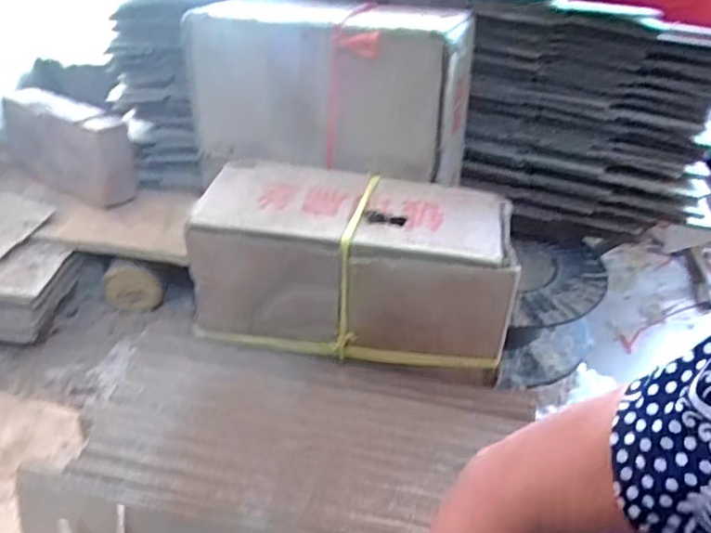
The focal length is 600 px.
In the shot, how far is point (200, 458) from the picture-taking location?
1.545 ft

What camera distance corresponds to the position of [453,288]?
0.49 metres

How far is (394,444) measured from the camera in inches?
19.32

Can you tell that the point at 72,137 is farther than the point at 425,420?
Yes

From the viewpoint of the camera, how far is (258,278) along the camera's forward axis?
0.52 m

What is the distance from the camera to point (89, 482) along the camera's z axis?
457 mm

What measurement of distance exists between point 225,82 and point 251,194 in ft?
0.69

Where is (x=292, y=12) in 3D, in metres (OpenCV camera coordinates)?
(-0.068, -0.274, 0.649)

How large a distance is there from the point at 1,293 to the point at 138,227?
0.590 feet

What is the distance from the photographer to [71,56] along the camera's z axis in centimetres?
105.1

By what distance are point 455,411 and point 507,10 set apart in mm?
501

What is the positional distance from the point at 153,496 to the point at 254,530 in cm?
8.2

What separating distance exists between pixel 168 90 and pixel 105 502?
58.5cm

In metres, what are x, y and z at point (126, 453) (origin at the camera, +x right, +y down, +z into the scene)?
(-0.181, 0.148, 0.476)

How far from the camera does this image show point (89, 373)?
2.471 ft

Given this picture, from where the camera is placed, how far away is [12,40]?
1.07m

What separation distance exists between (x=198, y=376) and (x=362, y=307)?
0.529 feet

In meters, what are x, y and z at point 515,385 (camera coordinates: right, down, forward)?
(0.196, 0.146, 0.735)

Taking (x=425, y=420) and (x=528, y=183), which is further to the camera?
(x=528, y=183)

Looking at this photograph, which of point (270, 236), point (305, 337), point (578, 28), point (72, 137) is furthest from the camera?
point (72, 137)

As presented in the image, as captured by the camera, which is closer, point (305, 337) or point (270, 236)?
point (270, 236)

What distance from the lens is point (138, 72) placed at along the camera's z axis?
865 mm

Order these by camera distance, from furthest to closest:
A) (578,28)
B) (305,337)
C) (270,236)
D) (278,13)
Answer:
(578,28), (278,13), (305,337), (270,236)
